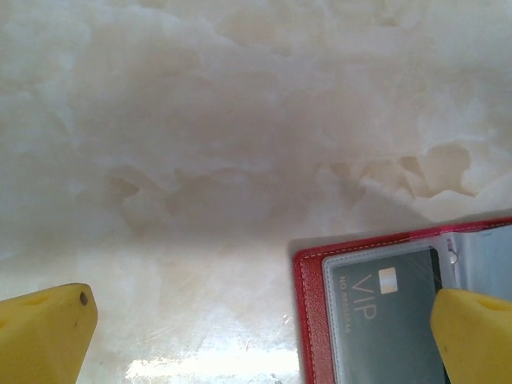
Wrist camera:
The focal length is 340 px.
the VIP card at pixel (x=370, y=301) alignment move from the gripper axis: right 0.051 m / down 0.050 m
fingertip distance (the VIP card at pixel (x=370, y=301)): 0.086 m
